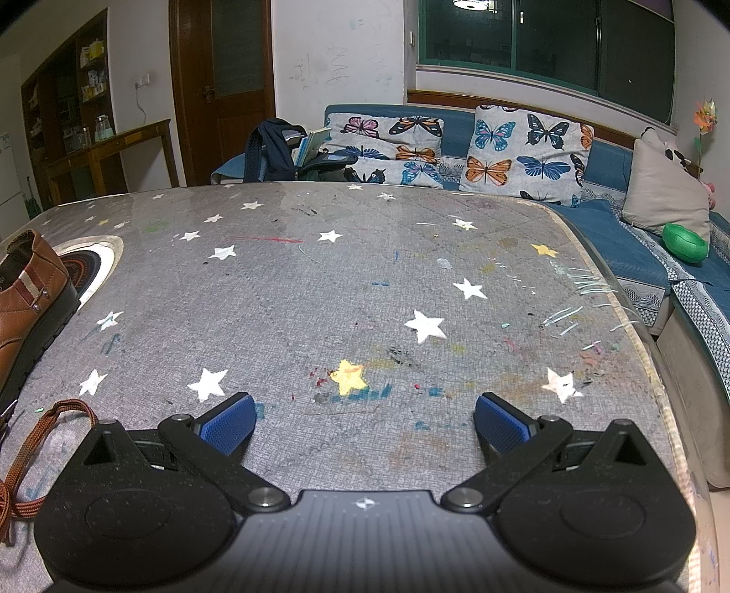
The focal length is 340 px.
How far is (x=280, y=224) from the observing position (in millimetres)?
327

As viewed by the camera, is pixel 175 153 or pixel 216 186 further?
pixel 175 153

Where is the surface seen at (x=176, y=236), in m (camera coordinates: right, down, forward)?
(-0.205, -0.088, 0.321)

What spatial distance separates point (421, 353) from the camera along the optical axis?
18.3cm

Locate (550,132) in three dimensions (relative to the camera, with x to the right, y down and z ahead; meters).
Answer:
(0.855, -0.847, 1.218)

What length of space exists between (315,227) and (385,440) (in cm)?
23.1

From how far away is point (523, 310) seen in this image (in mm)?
212

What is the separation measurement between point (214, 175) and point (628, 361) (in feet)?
4.50

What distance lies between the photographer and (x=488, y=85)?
68.35 inches

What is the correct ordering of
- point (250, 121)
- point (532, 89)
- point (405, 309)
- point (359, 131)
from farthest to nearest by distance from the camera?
1. point (250, 121)
2. point (532, 89)
3. point (359, 131)
4. point (405, 309)

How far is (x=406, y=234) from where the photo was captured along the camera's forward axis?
0.989 ft

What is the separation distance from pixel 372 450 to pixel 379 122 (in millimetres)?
1648

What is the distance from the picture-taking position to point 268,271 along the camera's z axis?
254 mm

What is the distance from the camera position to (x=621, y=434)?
6.6cm

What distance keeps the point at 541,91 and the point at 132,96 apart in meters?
3.00

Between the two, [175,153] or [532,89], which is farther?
[175,153]

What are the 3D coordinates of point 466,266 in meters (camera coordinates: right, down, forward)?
(0.079, -0.039, 0.255)

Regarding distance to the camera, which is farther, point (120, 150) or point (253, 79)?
point (253, 79)

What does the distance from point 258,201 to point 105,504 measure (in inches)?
15.55

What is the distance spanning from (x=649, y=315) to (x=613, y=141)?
1361 millimetres

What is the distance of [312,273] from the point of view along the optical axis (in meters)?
0.25

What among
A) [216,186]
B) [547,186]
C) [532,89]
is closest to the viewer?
[216,186]

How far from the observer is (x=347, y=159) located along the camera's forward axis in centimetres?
117.4
